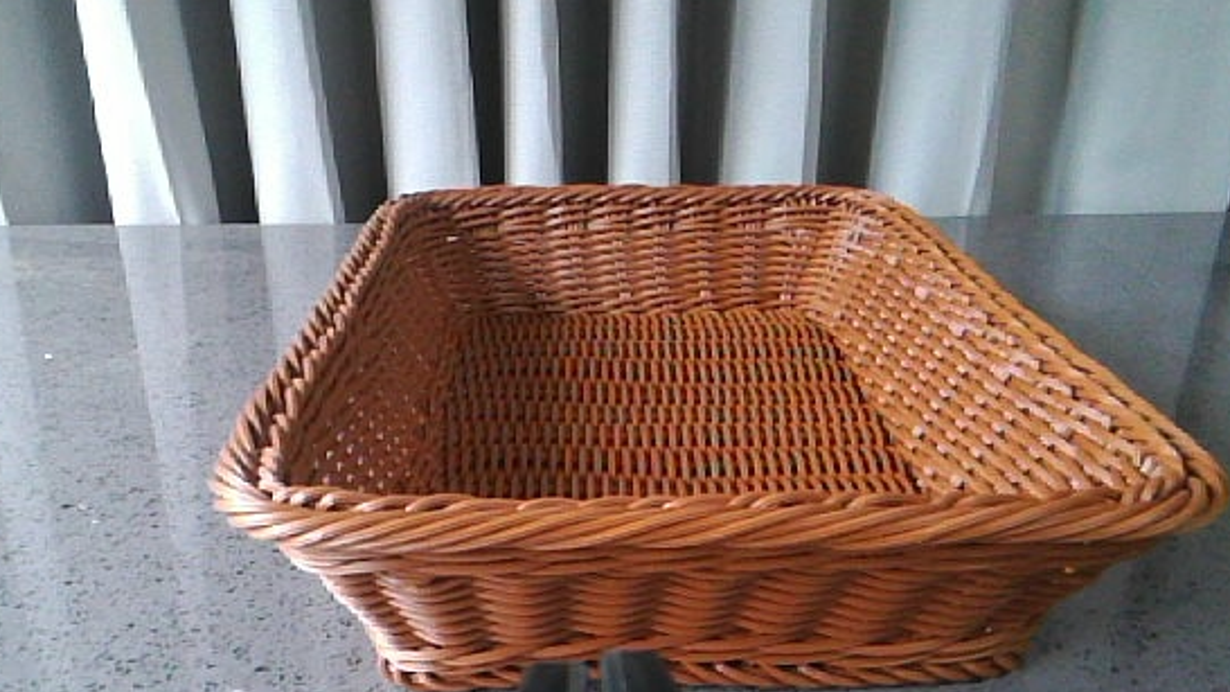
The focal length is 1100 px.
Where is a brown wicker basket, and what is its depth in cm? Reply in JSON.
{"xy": [717, 524], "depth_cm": 24.4}
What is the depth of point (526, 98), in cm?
72.4
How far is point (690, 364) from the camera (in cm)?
48.6
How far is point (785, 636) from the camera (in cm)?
28.4
